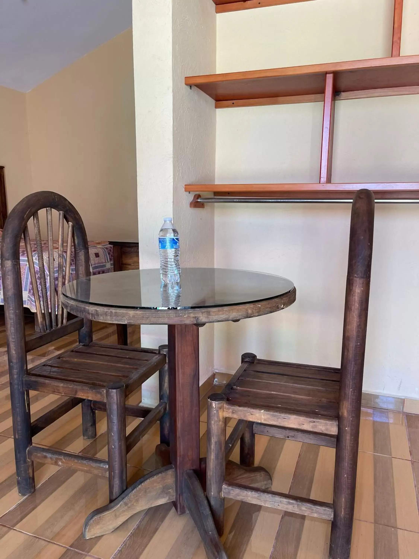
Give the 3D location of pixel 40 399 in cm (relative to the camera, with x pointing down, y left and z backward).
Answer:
(68, 96, -233)

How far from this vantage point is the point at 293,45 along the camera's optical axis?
214cm

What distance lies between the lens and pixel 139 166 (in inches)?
77.4

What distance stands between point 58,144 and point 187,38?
145 inches

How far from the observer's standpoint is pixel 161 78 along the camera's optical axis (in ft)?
6.03

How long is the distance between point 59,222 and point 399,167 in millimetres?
1618

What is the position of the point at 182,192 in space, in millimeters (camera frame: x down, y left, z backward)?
(-424, 129, -2000)

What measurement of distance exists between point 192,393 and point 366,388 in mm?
1287

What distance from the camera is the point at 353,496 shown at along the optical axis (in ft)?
3.77

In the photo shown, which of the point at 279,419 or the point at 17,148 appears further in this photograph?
the point at 17,148

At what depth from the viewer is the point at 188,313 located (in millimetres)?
1054

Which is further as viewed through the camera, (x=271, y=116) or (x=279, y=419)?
(x=271, y=116)

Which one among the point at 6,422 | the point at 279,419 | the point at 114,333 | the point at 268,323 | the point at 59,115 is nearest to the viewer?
the point at 279,419

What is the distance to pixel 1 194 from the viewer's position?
194 inches

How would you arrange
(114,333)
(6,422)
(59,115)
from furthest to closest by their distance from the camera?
1. (59,115)
2. (114,333)
3. (6,422)

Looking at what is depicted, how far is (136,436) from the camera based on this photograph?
1471 millimetres

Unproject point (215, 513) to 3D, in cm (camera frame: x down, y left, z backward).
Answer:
(73, -2, -128)

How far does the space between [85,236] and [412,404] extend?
6.08 feet

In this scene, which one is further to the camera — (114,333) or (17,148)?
(17,148)

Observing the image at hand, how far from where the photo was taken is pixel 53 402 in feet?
7.54

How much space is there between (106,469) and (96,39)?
4617 millimetres

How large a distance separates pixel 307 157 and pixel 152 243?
95 centimetres

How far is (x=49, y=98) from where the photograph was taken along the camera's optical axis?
199 inches
